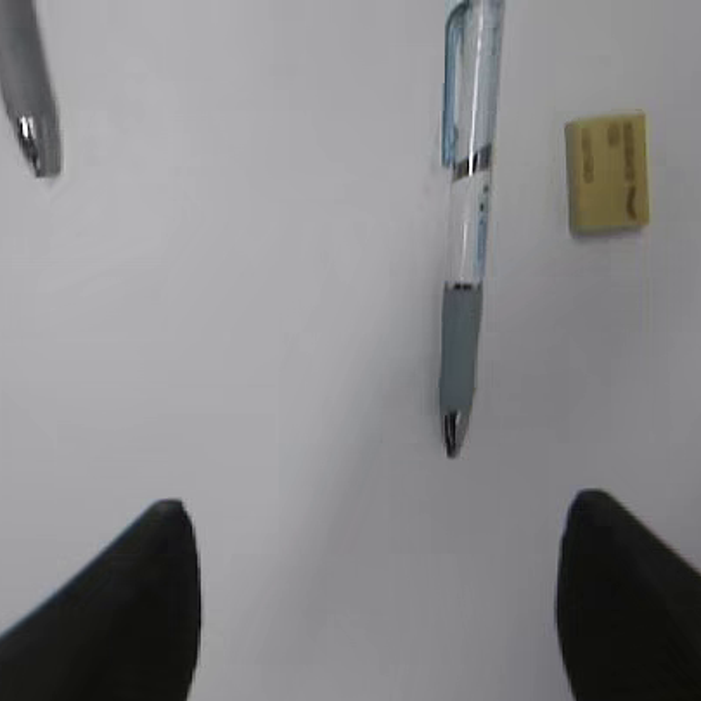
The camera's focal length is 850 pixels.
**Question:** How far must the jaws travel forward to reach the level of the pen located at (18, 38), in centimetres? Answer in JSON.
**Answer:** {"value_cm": 14.8}

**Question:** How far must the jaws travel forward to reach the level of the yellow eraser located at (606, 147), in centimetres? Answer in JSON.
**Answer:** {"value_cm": 14.8}

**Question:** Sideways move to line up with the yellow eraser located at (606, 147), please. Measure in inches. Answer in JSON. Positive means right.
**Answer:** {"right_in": 2.6}

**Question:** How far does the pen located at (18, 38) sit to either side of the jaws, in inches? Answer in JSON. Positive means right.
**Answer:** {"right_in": -3.7}

